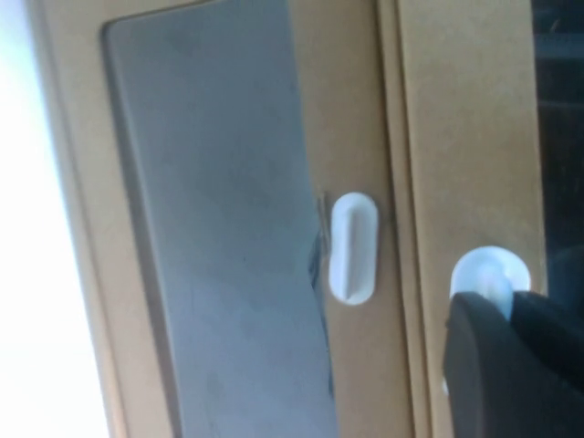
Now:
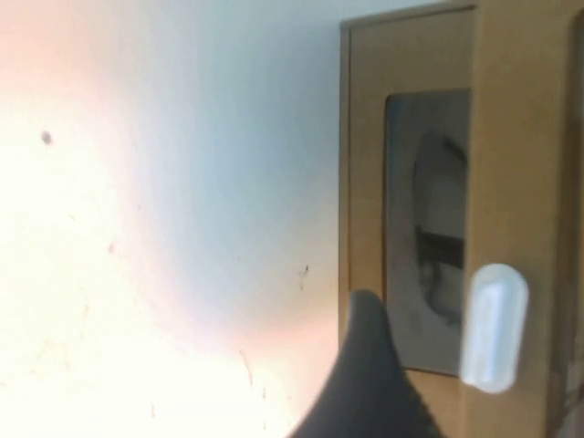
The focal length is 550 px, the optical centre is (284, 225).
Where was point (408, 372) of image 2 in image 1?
on the gripper
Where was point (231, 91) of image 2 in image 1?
out of view
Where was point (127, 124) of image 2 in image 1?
out of view
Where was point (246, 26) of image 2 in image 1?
out of view
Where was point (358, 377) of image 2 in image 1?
on the gripper
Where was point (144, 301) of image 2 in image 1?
out of view
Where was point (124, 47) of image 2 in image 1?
out of view
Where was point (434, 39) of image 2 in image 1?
out of view
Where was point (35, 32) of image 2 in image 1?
out of view
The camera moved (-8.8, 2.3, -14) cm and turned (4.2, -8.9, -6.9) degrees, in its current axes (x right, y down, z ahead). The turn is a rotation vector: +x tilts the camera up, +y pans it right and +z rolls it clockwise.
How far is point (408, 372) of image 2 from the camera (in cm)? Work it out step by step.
Same point in image 1: it moves with the camera, so can't triangulate
Depth by eye ≈ 8.1 cm
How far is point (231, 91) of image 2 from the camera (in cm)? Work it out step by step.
Same point in image 1: out of view, so can't triangulate
Depth by eye ≈ 27.8 cm
